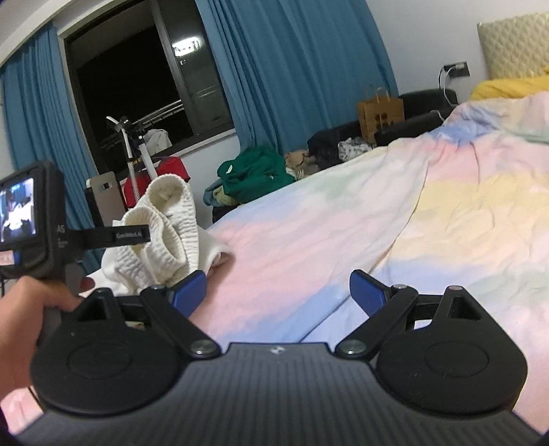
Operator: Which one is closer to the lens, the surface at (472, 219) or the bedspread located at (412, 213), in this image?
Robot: the surface at (472, 219)
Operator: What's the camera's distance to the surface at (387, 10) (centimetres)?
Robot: 139 cm
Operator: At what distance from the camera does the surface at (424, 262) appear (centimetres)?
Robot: 31 cm
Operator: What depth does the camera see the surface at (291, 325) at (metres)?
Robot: 0.28 m
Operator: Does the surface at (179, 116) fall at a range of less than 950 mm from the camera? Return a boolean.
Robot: false
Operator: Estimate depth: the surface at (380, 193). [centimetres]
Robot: 54 cm
